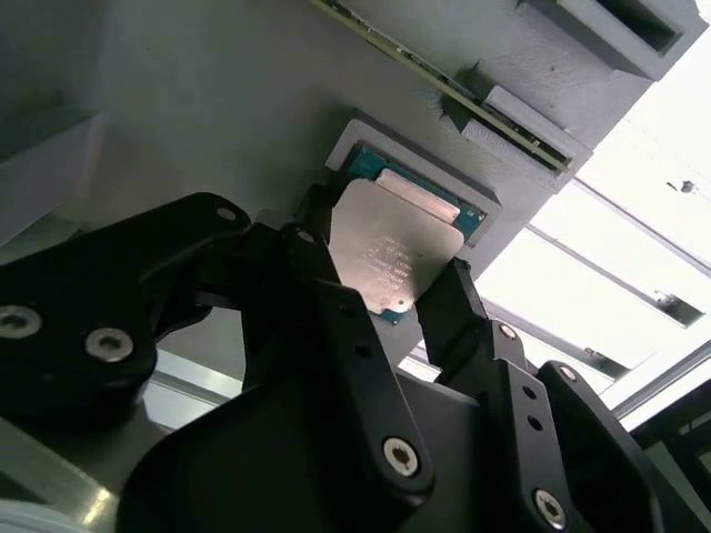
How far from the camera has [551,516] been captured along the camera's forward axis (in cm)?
6.4

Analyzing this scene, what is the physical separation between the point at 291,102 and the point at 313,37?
2.0 cm

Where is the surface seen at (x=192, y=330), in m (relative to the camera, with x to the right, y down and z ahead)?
(-0.069, 0.028, 0.188)

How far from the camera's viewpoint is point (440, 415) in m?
0.08

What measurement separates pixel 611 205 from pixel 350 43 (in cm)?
11.2

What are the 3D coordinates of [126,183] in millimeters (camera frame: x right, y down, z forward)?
(-79, -28, 152)

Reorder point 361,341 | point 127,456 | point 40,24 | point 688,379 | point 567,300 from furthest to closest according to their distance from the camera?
point 688,379 > point 567,300 > point 40,24 > point 361,341 > point 127,456

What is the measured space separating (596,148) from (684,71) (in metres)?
0.03

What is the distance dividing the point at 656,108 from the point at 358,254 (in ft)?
0.36

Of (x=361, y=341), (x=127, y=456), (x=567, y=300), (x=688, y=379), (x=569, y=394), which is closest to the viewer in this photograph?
(x=127, y=456)

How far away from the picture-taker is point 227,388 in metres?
0.22

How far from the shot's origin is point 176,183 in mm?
152

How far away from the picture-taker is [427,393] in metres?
0.09

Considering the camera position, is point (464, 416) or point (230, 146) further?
point (230, 146)

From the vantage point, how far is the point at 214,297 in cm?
10.2

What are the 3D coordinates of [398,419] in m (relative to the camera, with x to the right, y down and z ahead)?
(0.007, 0.024, 0.067)

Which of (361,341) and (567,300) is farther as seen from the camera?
(567,300)

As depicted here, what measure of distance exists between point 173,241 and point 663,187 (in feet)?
0.55

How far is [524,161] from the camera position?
12.1 centimetres

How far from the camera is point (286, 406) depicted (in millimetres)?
71

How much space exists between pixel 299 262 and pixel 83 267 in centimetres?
4.1

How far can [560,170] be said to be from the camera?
12.1cm

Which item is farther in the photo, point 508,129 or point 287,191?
point 287,191
